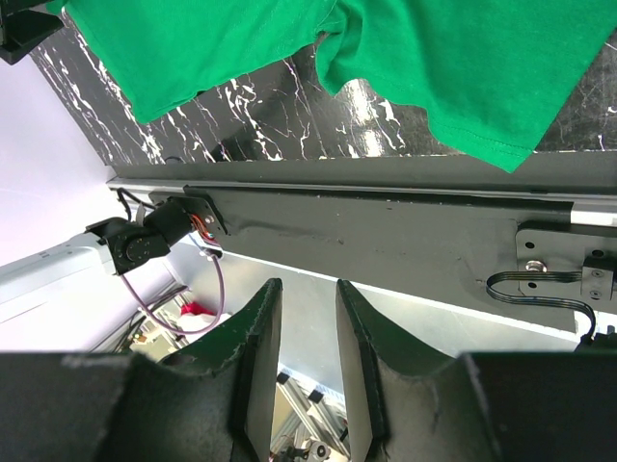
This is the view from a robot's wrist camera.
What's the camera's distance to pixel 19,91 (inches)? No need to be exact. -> roughly 27 in
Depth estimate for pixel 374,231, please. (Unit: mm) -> roughly 379 mm
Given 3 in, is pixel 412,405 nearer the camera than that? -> yes
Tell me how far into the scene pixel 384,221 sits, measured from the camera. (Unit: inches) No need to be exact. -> roughly 14 in
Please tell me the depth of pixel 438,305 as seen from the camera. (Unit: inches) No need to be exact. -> roughly 15 in
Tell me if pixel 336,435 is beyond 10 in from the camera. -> yes
